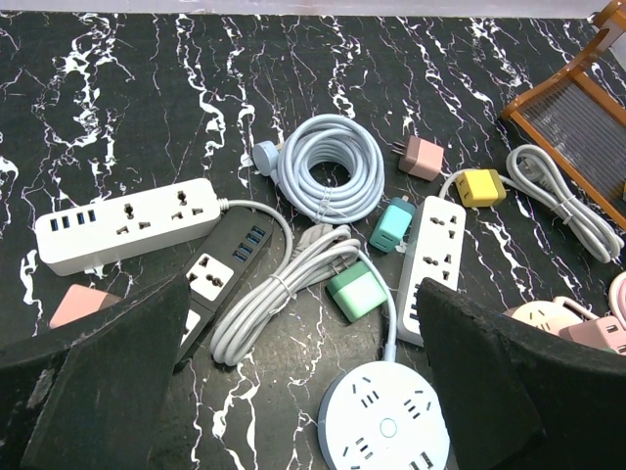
If this photo were rotated a full 360 degrees, would the white power strip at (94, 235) end up to the left or right of the plug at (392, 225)?
=> left
Which way do you tap the white power strip, left or right in this view, to close the gap between it and the plug?
=> right
If the white power strip were laid flat and centered on top of the plug, would it overhang the edges?
=> yes
